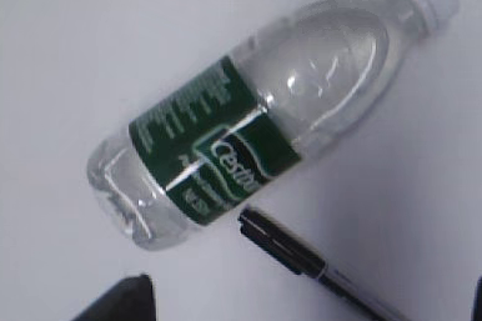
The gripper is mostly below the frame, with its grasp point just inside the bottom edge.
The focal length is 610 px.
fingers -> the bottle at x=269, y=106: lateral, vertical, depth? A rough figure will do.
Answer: Left: 1 inch, up: 0 inches and forward: 5 inches
